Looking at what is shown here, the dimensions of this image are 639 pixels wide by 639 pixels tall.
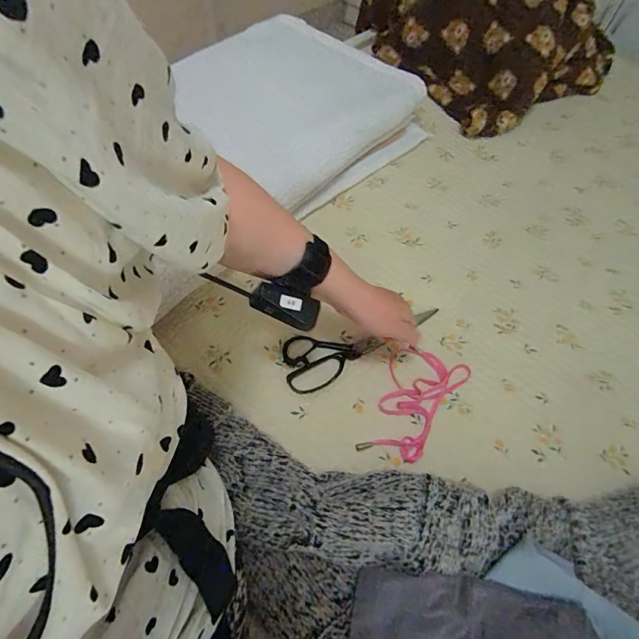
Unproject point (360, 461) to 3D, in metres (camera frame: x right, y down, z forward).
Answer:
(0.048, 0.166, 0.474)

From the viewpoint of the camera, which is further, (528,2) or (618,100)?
(618,100)

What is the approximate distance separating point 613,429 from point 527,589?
9.77 inches

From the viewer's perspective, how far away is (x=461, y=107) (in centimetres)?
82.8

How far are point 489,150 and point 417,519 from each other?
2.286 feet

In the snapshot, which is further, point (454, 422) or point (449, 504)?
point (454, 422)

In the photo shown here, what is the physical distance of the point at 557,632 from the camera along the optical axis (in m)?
0.378

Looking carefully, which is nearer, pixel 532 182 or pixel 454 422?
pixel 454 422

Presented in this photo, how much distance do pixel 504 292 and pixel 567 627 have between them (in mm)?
412

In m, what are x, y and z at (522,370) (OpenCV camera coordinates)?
(0.277, 0.070, 0.556)

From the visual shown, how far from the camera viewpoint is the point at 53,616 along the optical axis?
0.156 meters

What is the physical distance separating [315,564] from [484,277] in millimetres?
467

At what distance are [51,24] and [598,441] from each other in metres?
0.631

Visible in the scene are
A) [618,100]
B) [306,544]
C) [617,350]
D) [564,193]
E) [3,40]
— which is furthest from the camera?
[618,100]

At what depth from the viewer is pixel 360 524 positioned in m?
0.377

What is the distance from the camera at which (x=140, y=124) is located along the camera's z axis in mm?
192

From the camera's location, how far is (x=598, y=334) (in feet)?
1.966

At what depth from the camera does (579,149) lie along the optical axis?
800mm

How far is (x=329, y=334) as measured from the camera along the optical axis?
56.8 centimetres

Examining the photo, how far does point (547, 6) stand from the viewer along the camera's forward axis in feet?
2.525

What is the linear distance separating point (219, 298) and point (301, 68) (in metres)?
0.485

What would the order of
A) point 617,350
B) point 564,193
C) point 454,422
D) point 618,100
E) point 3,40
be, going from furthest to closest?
point 618,100, point 564,193, point 617,350, point 454,422, point 3,40

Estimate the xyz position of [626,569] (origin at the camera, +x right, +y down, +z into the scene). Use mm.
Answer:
(306, 248, 405)
